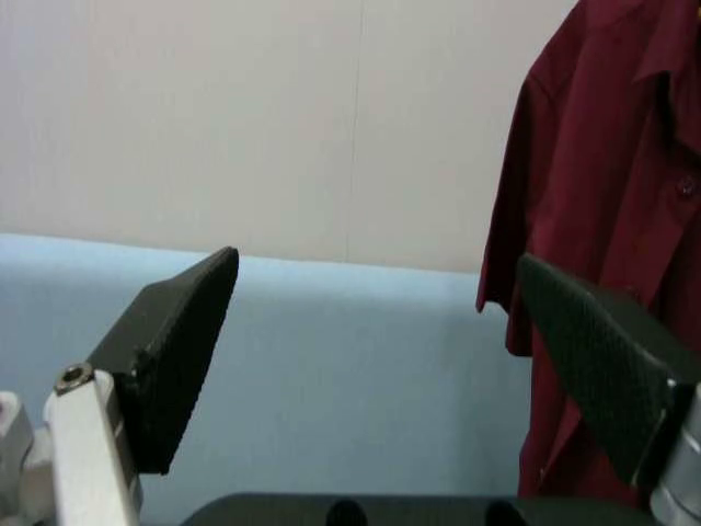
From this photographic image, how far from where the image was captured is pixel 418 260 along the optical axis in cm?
74.8

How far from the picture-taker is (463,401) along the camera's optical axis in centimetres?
68.1

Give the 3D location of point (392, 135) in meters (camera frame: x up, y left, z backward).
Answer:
(0.199, -0.090, -0.714)

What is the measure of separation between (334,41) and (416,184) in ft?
0.871

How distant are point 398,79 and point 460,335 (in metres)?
0.393

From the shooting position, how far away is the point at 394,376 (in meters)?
0.670

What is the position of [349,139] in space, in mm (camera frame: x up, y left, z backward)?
(192, -3, -714)

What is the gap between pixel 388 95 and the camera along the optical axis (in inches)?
27.59

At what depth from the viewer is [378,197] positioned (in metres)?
0.732

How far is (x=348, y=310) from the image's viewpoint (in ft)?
2.134

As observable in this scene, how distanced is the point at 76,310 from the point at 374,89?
24.49 inches

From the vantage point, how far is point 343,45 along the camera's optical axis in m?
0.685

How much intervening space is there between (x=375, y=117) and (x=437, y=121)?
0.415 ft

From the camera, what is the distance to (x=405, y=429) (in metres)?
0.682

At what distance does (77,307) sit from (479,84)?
808mm

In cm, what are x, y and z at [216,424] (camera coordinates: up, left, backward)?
(-22.2, 24.8, -66.2)

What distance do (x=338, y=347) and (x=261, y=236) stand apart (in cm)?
24.7

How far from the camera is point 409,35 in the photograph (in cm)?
68.4
